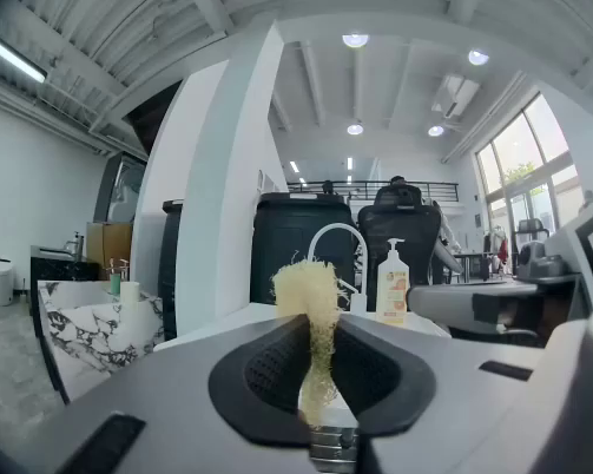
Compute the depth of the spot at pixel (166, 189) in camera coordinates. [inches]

50.2 inches

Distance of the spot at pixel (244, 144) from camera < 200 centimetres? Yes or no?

yes

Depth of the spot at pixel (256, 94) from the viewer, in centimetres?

75.8 centimetres

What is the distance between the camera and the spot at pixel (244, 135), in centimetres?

71.3 centimetres

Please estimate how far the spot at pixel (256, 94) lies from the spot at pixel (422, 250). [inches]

49.3 inches

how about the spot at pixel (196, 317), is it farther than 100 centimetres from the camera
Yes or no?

no

